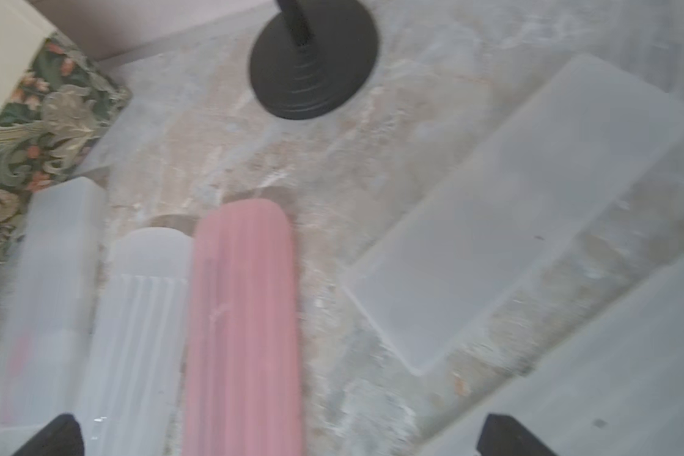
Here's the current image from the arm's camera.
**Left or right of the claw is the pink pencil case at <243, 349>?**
Pretty sure it's left.

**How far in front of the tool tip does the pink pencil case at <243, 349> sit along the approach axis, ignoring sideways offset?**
Around 13.9 cm forward.

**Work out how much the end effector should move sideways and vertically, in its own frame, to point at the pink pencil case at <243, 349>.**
It's 2.8 cm left and 12.3 cm down.

